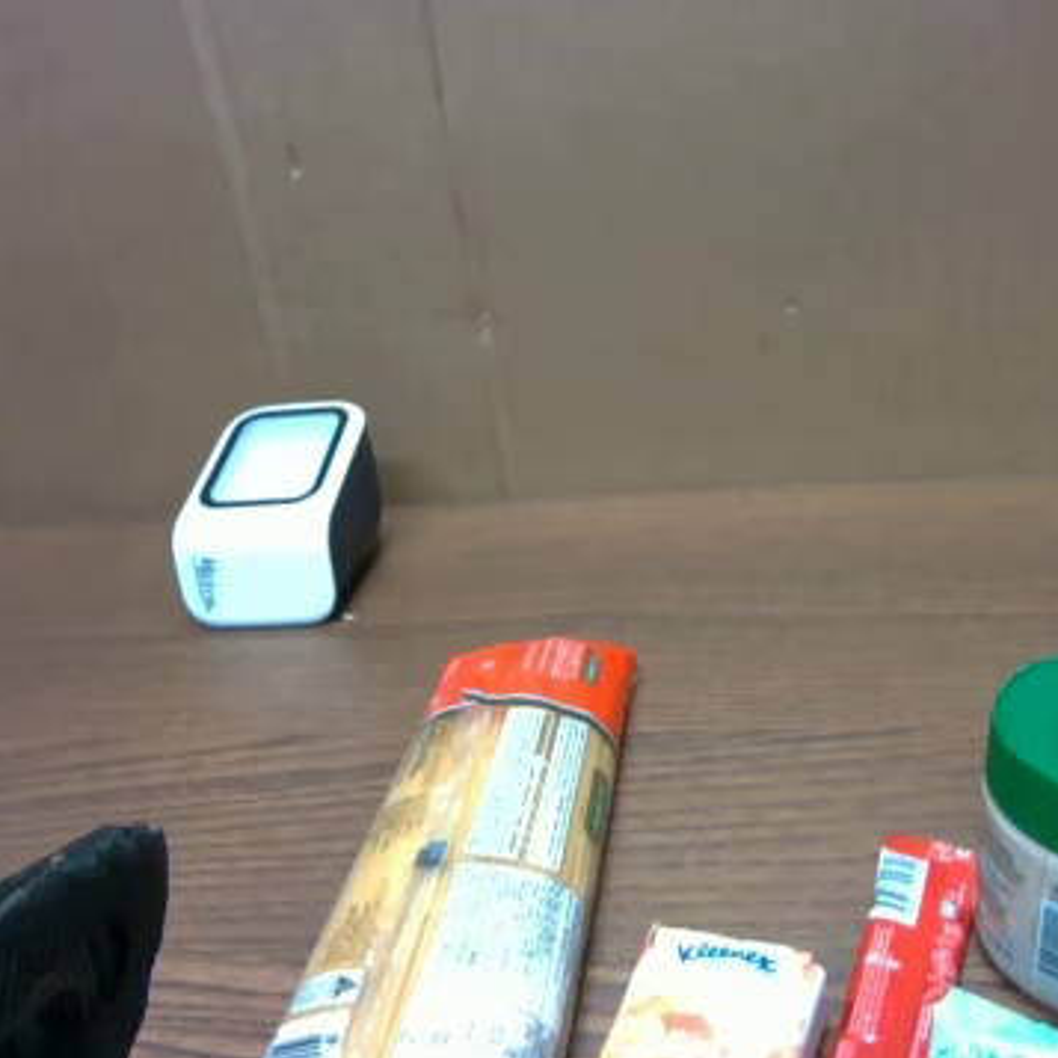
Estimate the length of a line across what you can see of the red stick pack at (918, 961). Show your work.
Real size ~ 2.9 cm
Endpoints: (861, 948), (959, 971)
Size in the image = sqrt((959 - 861)**2 + (971 - 948)**2) = 101 px
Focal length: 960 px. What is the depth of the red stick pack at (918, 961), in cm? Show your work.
Depth = focal length * real size / size in the image = 960 * 2.9 / 101 = 27.6 cm
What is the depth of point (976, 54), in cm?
51.2
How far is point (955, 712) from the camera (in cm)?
40.0
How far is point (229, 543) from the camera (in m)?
0.507
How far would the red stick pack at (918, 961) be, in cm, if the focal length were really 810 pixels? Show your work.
Depth = focal length * real size / size in the image = 810 * 2.9 / 101 = 23.3 cm
